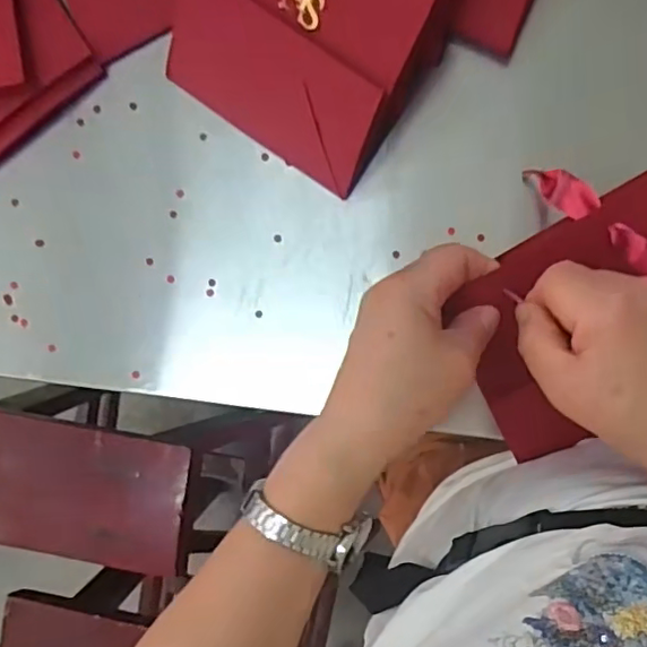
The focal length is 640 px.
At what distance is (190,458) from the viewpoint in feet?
2.52

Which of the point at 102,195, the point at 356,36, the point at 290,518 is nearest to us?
the point at 290,518

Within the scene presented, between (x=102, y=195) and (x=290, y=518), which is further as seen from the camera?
(x=102, y=195)

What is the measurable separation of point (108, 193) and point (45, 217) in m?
0.05

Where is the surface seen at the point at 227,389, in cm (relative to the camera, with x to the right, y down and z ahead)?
(-5.9, 4.8, 45.1)

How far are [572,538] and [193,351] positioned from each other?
0.29m

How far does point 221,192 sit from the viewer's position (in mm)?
477

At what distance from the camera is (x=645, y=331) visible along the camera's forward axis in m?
0.27

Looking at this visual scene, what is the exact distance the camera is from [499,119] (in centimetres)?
44.5

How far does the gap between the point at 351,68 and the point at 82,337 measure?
0.827 feet

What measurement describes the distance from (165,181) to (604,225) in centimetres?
29.2

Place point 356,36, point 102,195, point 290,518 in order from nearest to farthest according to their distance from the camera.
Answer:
point 290,518
point 356,36
point 102,195

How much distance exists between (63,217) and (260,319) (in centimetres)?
15.2

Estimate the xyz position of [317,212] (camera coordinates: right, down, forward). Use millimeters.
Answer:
(1, -68, 457)

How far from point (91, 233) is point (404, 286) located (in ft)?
0.89

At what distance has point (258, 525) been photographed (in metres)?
0.29

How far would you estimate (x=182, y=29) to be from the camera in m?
0.47

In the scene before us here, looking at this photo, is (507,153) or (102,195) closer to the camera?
(507,153)

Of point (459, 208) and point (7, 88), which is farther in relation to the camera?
point (7, 88)

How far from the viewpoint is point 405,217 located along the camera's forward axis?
1.443ft

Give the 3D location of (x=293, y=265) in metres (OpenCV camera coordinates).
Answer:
(-0.015, -0.034, 0.459)

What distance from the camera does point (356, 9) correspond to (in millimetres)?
425

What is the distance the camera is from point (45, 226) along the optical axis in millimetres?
513
